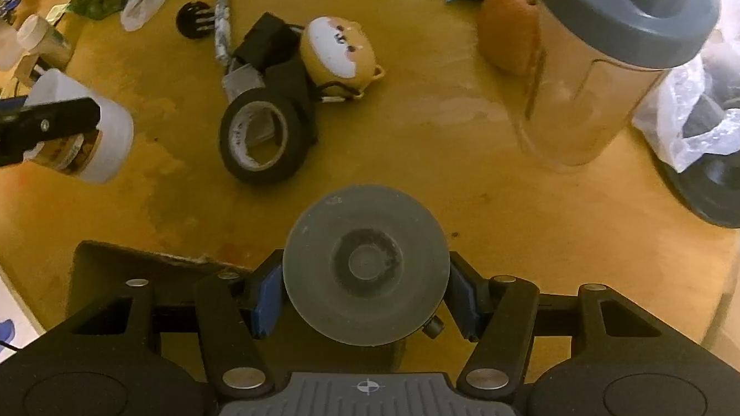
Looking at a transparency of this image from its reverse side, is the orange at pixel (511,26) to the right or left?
left

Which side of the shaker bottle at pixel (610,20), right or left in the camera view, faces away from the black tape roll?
right

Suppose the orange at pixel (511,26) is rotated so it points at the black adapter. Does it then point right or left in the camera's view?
left

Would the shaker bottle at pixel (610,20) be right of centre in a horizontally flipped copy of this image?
no

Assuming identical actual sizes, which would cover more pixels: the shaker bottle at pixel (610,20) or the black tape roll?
the shaker bottle

